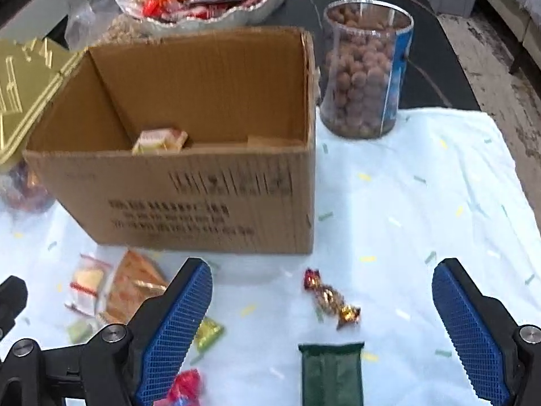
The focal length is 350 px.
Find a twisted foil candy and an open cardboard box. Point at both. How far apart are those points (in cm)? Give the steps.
Twisted foil candy: at (333, 300), depth ≈ 27.9 cm
Open cardboard box: at (181, 183), depth ≈ 22.5 cm
Offset in the image plane ≈ 14.5 cm
Depth offset = 27.9 − 22.5 = 5.4 cm
Distance = √(offset in the image plane² + depth offset²) = √(14.5² + 5.4²) = 15.5 cm
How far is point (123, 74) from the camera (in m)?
0.316
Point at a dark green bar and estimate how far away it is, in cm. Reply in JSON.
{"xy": [333, 395], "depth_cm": 23.2}
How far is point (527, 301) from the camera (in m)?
0.281
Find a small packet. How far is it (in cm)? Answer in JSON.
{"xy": [159, 139], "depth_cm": 35.4}
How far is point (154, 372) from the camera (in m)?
0.065
